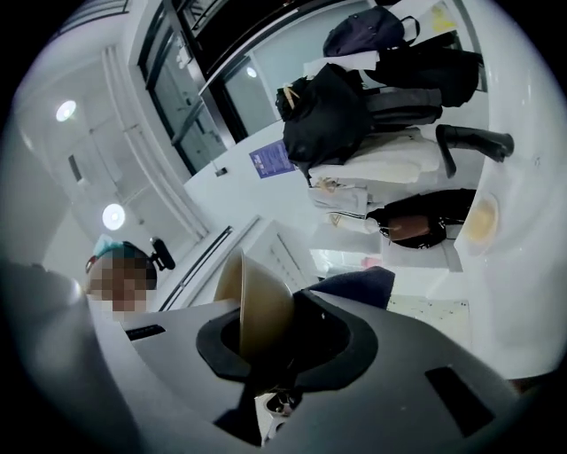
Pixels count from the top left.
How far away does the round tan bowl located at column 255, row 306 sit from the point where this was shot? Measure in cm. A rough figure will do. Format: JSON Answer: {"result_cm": 8}
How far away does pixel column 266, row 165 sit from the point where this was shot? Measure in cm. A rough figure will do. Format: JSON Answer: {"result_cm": 124}
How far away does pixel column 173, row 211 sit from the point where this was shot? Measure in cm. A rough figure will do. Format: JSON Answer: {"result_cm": 250}
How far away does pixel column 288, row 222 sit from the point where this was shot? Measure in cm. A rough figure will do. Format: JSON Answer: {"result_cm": 171}
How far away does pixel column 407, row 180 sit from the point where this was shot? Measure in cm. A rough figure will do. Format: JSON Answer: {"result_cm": 46}
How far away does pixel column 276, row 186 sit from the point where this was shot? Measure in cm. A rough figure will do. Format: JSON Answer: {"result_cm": 137}
